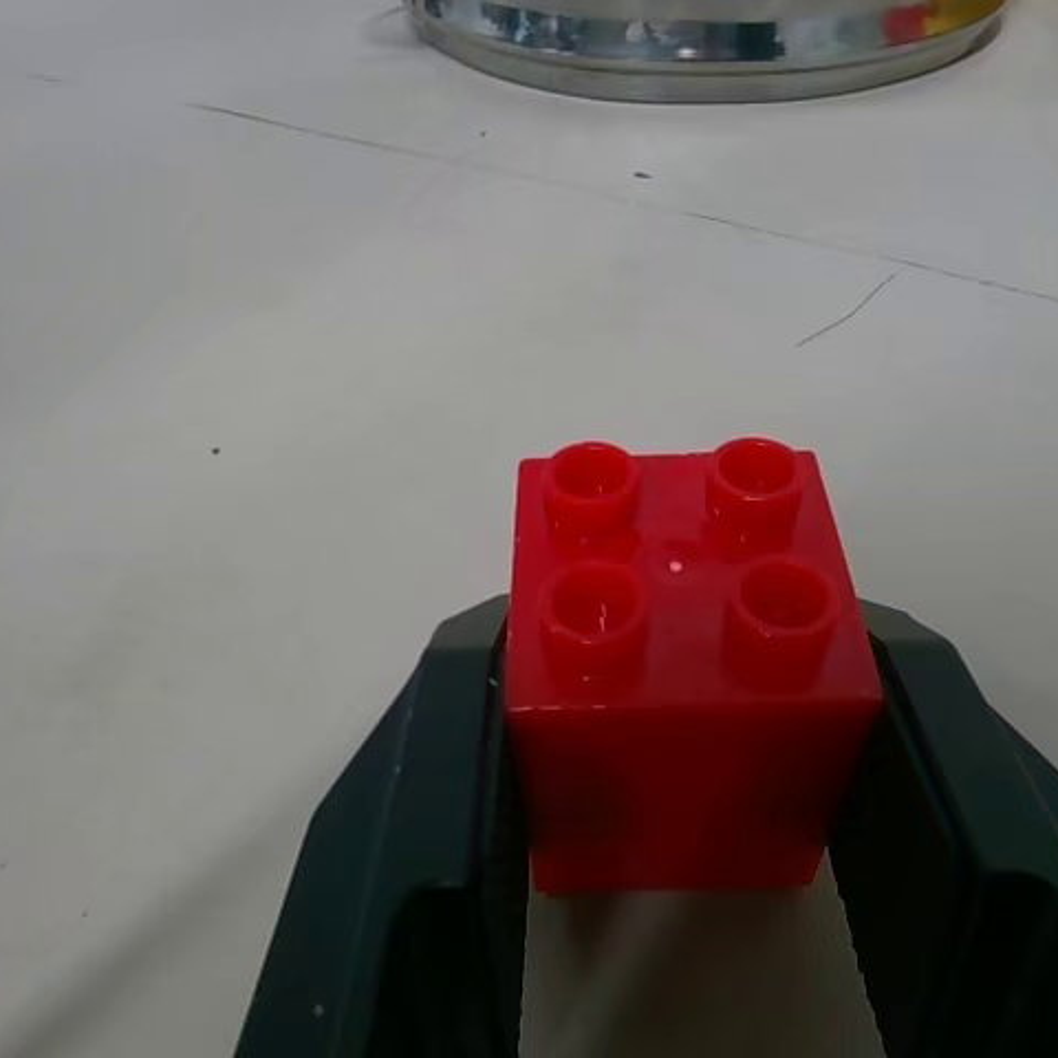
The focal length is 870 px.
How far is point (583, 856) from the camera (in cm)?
8.4
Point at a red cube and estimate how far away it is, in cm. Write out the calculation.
Position in the image: (691, 682)
Edge pixels: (505, 669), (870, 660)
Apparent size = sqrt((870 - 505)^2 + (669 - 660)^2) = 365 px
Physical size ≈ 3.0 cm
Depth = focal length * physical size / apparent size = 870 * 3.0 / 365 = 7.2 cm
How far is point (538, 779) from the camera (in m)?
0.07
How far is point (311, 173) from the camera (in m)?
0.24
